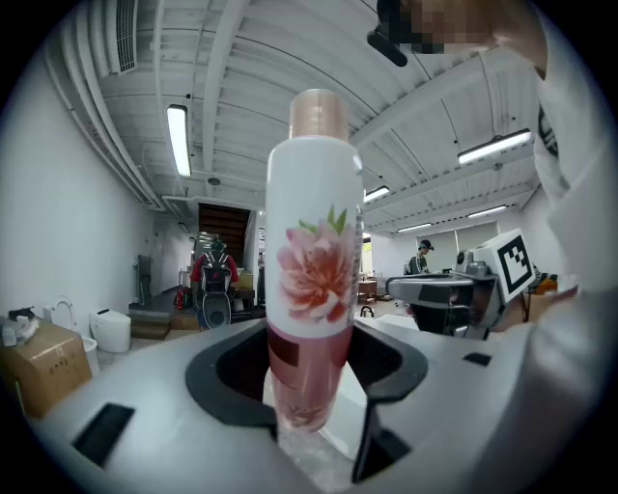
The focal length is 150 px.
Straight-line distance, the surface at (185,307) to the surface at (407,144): 552 cm.
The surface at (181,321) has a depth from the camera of 228 cm.
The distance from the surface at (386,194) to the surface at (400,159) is 128 cm.
